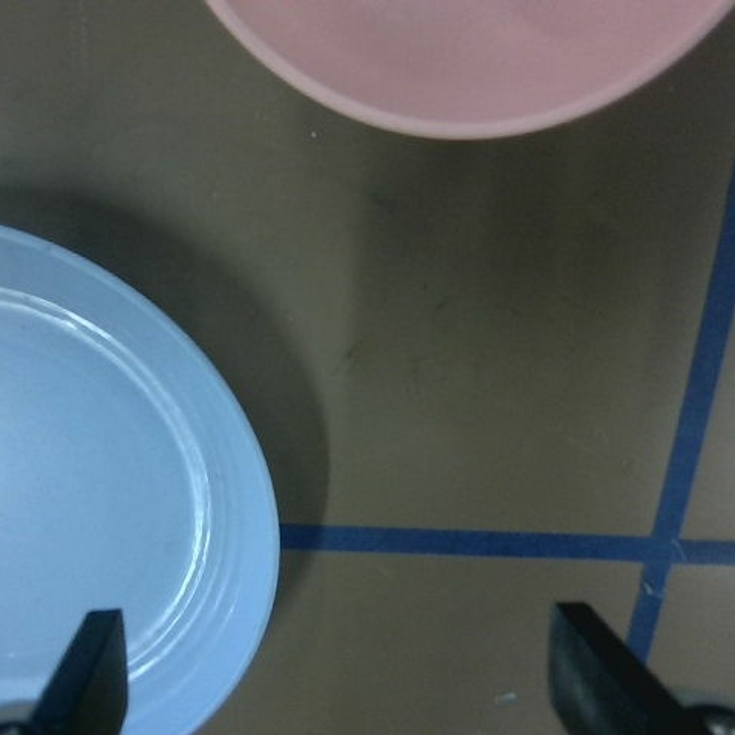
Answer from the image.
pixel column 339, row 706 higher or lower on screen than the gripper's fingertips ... Lower
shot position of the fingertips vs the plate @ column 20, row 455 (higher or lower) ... Lower
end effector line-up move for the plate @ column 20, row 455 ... Left by 9.4 centimeters, up by 2.2 centimeters
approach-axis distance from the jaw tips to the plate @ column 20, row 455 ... 6.8 centimeters
